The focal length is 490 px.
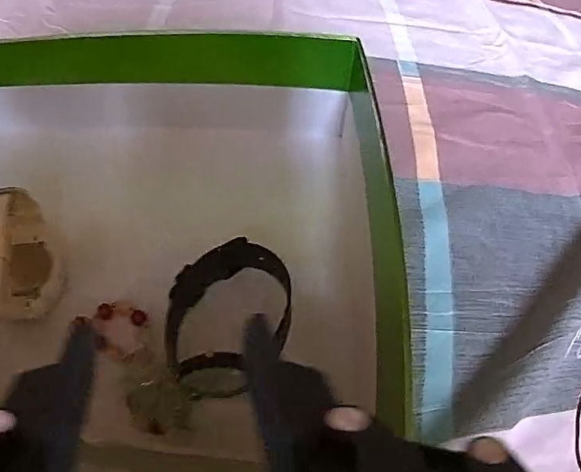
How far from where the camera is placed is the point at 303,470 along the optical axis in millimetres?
73

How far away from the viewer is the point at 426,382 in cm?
21.5

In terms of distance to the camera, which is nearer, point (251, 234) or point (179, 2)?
point (251, 234)

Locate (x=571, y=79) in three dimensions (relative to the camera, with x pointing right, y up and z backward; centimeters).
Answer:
(26.5, 13.1, -37.2)

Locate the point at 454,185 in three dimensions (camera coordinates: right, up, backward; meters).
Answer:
(0.102, 0.029, -0.286)

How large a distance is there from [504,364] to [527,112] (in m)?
0.210

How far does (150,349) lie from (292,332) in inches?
2.58

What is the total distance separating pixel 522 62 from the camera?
0.376 meters

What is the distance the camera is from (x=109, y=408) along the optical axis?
0.192 meters

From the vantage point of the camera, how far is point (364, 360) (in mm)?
201

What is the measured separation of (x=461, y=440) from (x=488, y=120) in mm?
227

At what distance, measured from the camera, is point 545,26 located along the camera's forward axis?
426 mm

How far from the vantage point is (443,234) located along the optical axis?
0.264m

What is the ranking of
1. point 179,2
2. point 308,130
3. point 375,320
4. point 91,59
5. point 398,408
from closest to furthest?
point 398,408 < point 375,320 < point 91,59 < point 308,130 < point 179,2

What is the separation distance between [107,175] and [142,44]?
0.081 meters

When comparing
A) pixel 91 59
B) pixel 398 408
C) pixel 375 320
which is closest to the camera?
pixel 398 408

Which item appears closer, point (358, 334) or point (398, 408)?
point (398, 408)

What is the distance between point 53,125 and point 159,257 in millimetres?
128

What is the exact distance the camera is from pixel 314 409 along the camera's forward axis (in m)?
0.086

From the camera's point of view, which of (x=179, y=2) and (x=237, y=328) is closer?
(x=237, y=328)

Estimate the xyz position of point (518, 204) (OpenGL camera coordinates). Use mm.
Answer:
(145, 17, -281)

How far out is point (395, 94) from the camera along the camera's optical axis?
332mm

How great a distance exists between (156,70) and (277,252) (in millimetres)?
122
